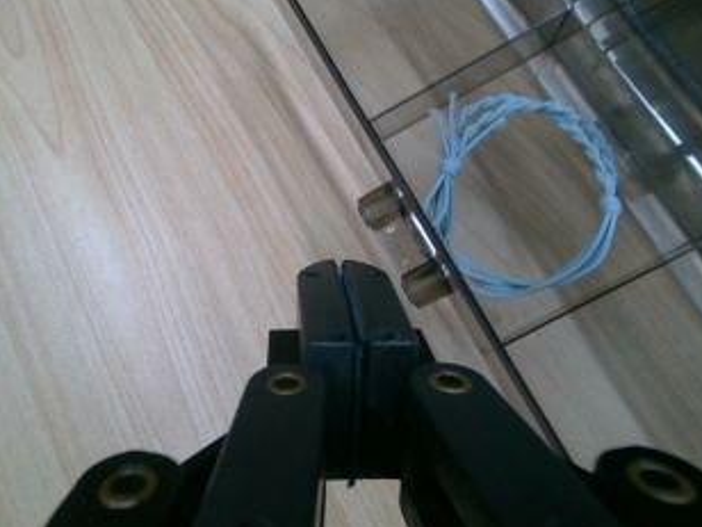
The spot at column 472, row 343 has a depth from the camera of 7 inches.
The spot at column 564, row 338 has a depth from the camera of 7 inches.
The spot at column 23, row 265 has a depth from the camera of 7 inches.
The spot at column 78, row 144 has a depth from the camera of 7 inches.
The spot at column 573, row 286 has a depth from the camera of 7 inches.
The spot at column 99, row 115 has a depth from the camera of 7 inches.
